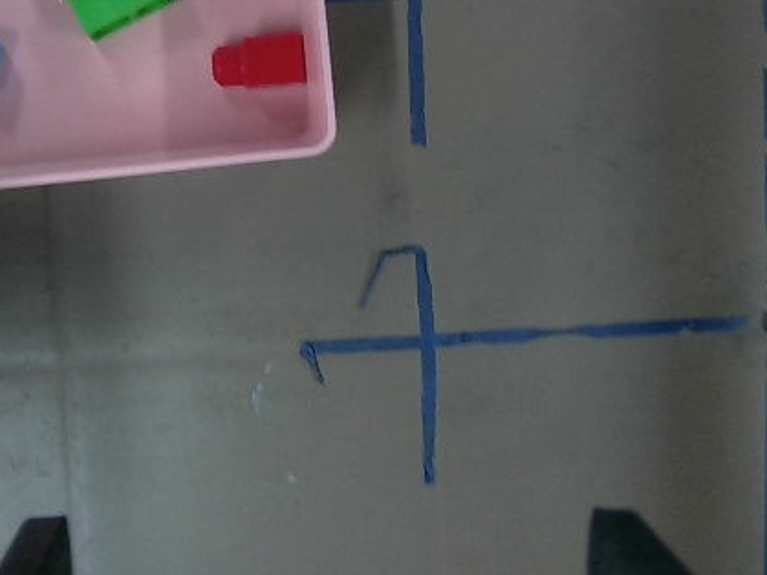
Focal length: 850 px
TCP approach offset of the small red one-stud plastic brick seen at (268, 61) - 384 mm.
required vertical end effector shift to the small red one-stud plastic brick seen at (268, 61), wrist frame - 126 mm up.
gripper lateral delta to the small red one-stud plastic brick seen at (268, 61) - 10 mm to the left.
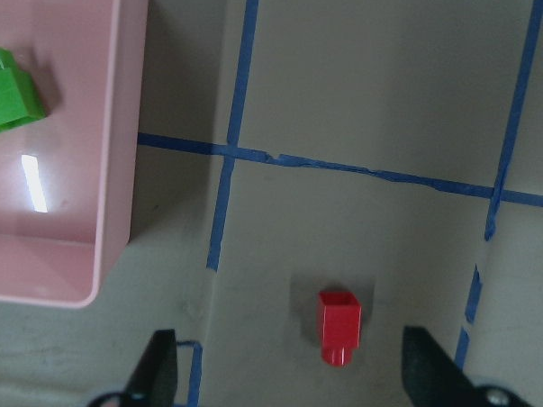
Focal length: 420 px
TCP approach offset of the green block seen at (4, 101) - 161 mm.
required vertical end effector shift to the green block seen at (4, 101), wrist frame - 111 mm up.
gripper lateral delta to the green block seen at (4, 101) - 201 mm to the left.
